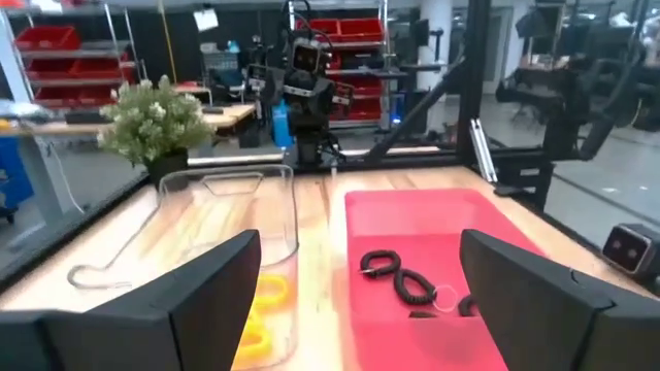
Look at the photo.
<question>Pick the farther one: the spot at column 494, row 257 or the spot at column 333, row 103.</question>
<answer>The spot at column 333, row 103</answer>
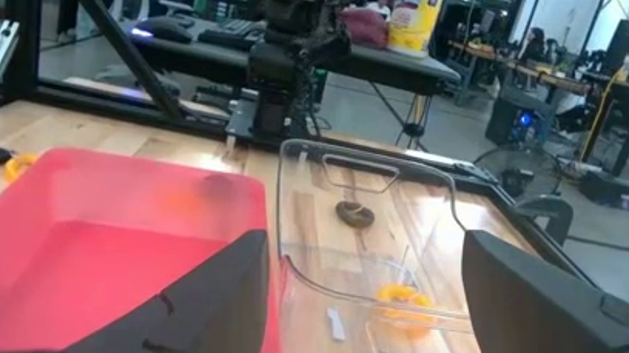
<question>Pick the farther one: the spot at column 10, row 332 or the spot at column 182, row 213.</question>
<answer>The spot at column 182, row 213</answer>
